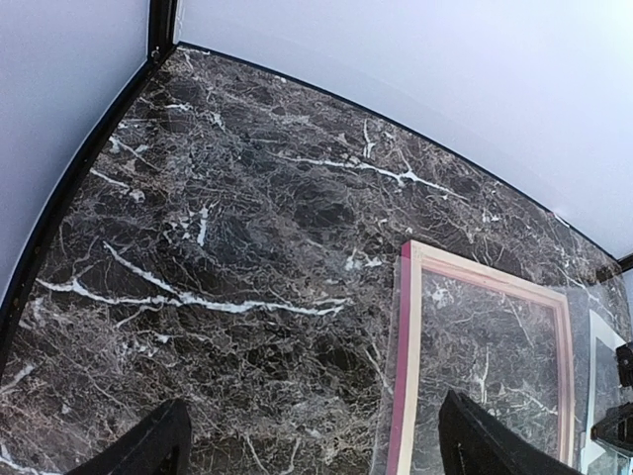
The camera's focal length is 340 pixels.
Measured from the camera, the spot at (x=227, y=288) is 29 cm away.
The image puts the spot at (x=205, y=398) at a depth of 24 cm.
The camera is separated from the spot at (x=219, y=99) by 37 cm.
